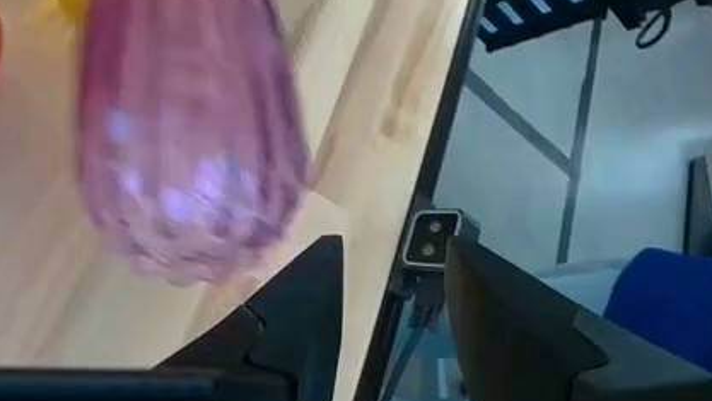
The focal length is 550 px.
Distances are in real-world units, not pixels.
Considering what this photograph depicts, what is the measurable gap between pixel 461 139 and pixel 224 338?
71.11 inches

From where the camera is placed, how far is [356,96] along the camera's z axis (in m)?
0.414

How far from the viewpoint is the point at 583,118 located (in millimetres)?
2363

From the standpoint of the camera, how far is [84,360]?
0.283m

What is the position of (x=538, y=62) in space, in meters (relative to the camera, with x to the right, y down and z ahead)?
(0.728, -0.552, 2.175)

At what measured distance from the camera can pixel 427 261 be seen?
0.404 m

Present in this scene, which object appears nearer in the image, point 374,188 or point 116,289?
point 116,289

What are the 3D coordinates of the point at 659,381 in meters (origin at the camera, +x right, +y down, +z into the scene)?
(0.031, 0.018, 0.057)

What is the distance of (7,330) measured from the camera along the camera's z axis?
236 millimetres

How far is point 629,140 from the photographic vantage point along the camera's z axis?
8.646 ft

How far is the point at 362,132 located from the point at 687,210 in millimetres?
3152

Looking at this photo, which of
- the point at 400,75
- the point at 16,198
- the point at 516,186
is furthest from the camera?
the point at 516,186

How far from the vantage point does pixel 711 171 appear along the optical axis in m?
3.272

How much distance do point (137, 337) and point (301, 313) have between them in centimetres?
26.0

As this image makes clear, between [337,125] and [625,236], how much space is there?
8.108 ft

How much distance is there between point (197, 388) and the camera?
0.035 metres

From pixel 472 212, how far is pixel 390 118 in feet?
4.724

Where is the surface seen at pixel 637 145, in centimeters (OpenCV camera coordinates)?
(137.4, -26.8, 268.3)

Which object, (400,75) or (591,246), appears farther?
(591,246)

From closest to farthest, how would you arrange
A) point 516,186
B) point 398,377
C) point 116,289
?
point 116,289
point 398,377
point 516,186

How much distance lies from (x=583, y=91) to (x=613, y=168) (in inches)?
15.59

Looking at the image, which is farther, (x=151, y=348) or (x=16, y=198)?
(x=151, y=348)

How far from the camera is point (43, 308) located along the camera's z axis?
0.811 feet
